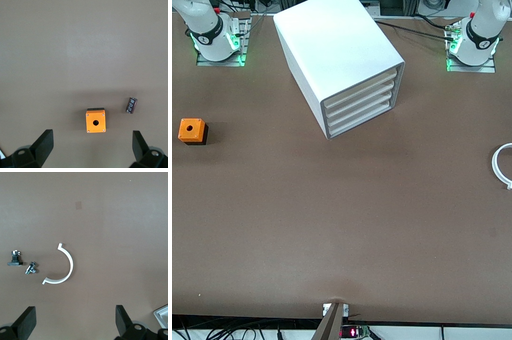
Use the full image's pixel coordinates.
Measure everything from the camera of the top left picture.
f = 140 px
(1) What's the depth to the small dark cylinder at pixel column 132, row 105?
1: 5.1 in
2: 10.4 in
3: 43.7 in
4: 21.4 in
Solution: 4
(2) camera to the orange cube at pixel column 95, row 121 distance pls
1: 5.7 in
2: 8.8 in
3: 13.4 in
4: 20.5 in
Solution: 4
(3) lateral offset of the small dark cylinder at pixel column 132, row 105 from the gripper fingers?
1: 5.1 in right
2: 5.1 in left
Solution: 1
